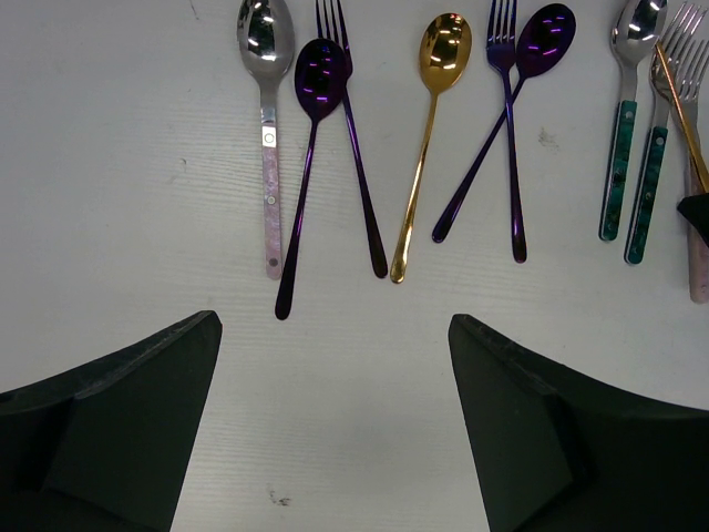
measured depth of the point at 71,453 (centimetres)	7
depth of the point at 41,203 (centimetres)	31
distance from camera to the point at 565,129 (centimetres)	35
